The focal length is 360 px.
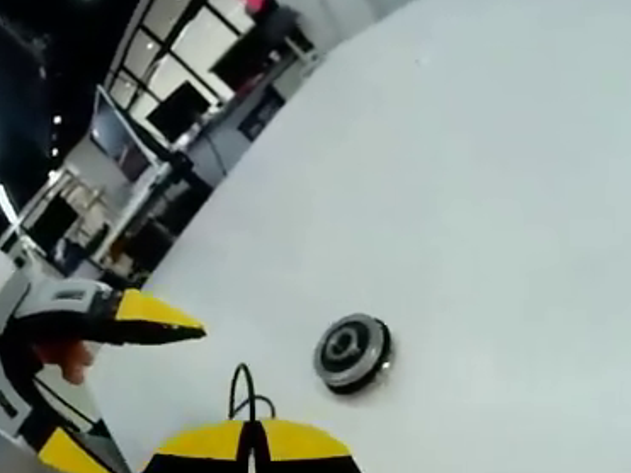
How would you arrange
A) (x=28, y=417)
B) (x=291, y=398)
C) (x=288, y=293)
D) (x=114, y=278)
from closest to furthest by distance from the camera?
(x=28, y=417), (x=291, y=398), (x=288, y=293), (x=114, y=278)

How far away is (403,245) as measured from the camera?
240 mm

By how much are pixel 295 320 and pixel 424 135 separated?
208 mm

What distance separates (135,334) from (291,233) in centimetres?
21.6

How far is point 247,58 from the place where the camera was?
9.529 ft

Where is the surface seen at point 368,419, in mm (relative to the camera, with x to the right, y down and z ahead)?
(29, 90, 162)

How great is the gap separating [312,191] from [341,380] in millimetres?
263

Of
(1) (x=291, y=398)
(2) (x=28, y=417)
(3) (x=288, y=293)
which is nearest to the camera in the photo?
(2) (x=28, y=417)

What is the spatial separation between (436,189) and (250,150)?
613mm

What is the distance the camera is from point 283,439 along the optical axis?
0.273 ft

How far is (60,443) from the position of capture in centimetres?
11.9

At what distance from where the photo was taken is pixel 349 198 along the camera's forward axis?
337 millimetres

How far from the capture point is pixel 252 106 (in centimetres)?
213.4

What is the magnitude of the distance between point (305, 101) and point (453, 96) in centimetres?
51.8

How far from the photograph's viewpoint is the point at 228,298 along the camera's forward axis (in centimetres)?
35.4

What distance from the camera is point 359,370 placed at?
16.9cm

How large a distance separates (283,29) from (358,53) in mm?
1648

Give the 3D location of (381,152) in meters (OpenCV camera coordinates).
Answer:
(0.069, -0.085, 0.356)

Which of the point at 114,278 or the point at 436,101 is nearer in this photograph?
the point at 436,101

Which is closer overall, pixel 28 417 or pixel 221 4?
pixel 28 417

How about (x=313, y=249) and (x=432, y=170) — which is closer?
(x=432, y=170)

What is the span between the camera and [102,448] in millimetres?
287

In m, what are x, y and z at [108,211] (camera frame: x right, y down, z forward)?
(-2.478, -0.307, 3.796)
